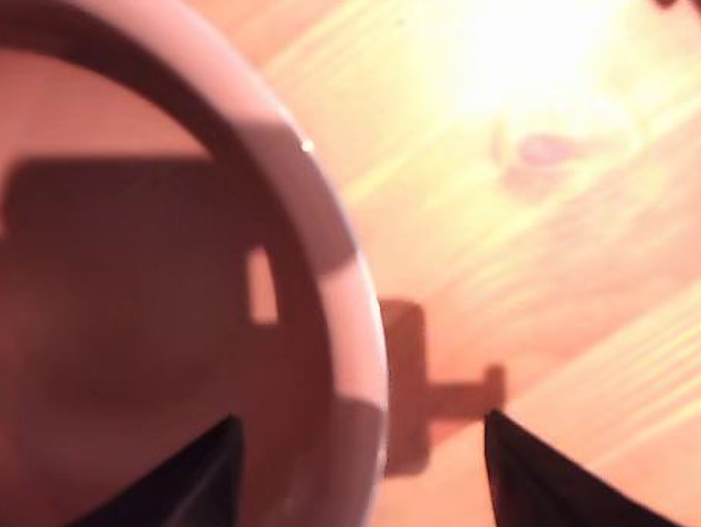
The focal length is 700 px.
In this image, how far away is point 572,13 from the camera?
0.673ft

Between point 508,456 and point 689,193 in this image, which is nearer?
point 508,456

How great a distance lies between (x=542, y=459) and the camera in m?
0.108

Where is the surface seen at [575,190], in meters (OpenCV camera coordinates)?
(0.068, -0.022, 0.214)

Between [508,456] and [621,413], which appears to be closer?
[508,456]

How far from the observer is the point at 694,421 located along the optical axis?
0.747 feet

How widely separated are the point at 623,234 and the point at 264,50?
0.122 m

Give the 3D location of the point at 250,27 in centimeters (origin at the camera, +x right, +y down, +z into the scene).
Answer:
(-2.9, -7.0, 20.7)

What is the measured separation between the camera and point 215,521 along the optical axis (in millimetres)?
110

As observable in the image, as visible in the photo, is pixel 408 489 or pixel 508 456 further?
pixel 408 489

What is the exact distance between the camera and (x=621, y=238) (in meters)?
0.217

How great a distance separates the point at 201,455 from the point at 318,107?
5.00 inches

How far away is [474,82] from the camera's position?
20.8cm

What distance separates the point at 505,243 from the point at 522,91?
0.045 m

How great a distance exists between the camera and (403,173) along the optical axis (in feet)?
0.705

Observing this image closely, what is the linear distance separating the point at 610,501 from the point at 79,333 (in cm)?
16.9

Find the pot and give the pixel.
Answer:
[349, 292]

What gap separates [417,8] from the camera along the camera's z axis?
206 mm
